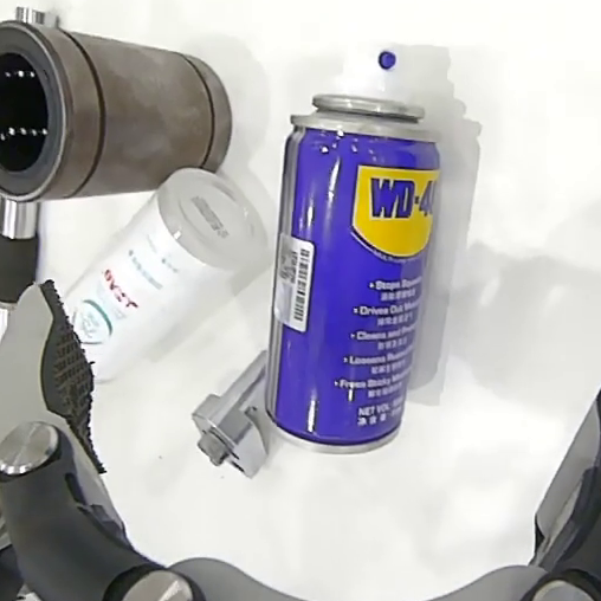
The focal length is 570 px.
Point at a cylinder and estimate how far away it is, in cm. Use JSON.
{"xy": [97, 115], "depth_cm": 15.8}
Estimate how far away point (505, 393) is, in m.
0.18
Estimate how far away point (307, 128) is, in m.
0.15
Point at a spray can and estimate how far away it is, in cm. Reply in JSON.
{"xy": [354, 265], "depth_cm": 15.2}
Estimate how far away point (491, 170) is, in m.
0.17
